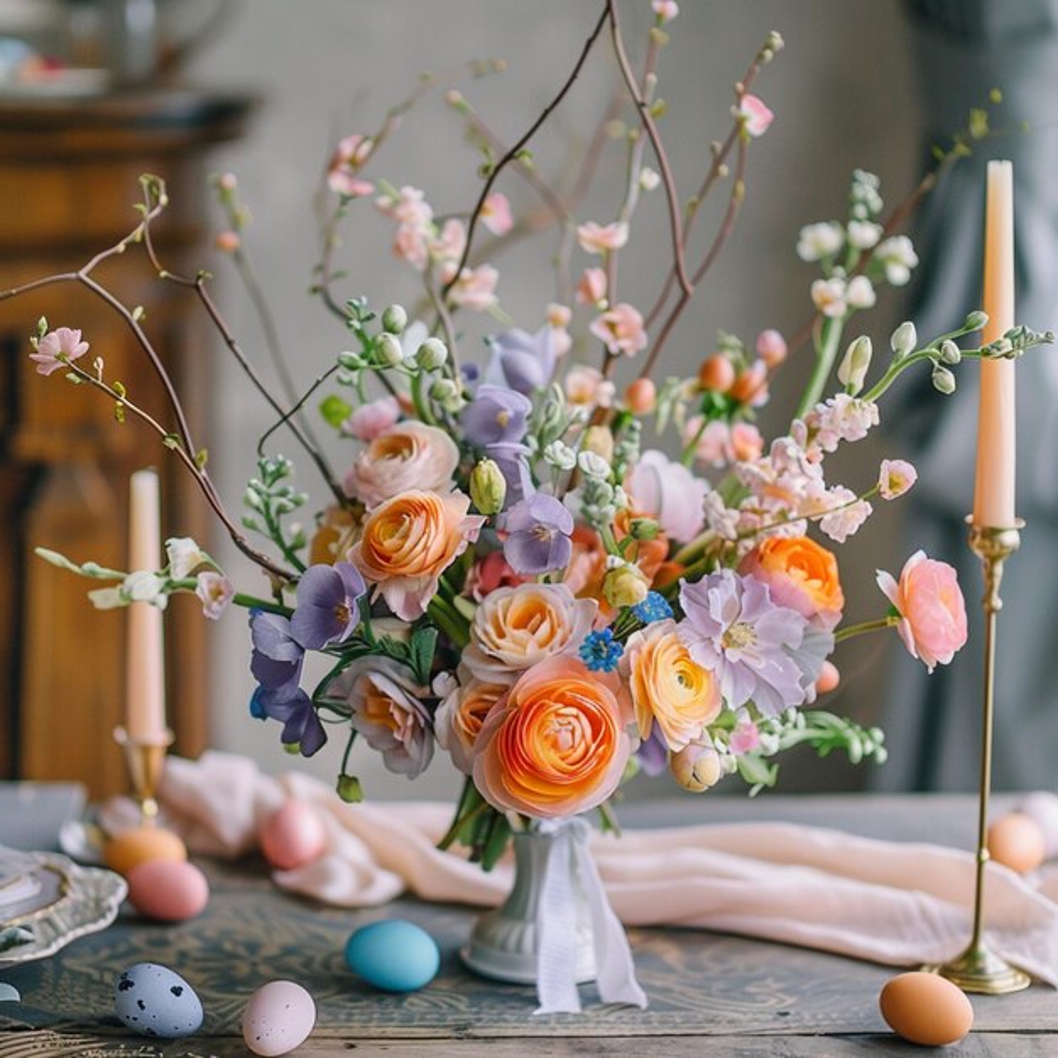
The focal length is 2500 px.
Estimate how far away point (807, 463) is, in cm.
138.6
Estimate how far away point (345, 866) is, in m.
1.668
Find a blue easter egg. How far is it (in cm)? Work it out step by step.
Position in the image: (392, 955)
Opposite edges: (345, 948), (440, 962)
Apparent span = √((440 − 345)² + (962 − 948)²) = 96 px
Physical span ≈ 5.6 cm
Distance from the camera = focal length × physical span / apparent span = 2500 × 5.6 / 96 = 145.8 cm
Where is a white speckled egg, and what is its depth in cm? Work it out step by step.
Position in the image: (156, 1001)
Opposite edges: (119, 982), (200, 1023)
Apparent span = √((200 − 119)² + (1023 − 982)²) = 91 px
Physical span ≈ 5.1 cm
Distance from the camera = focal length × physical span / apparent span = 2500 × 5.1 / 91 = 140.1 cm
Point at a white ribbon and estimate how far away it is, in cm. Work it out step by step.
Position in the image: (565, 927)
Opposite edges: (560, 820), (578, 1011)
Apparent span = √((578 − 560)² + (1011 − 820)²) = 192 px
Physical span ≈ 11.2 cm
Distance from the camera = focal length × physical span / apparent span = 2500 × 11.2 / 192 = 145.8 cm
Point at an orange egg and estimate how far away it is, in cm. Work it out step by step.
Position in the image: (927, 1009)
Opposite edges: (881, 994), (972, 1025)
Apparent span = √((972 − 881)² + (1025 − 994)²) = 96 px
Physical span ≈ 5.3 cm
Distance from the camera = focal length × physical span / apparent span = 2500 × 5.3 / 96 = 138.0 cm
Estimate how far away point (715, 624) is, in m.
1.353
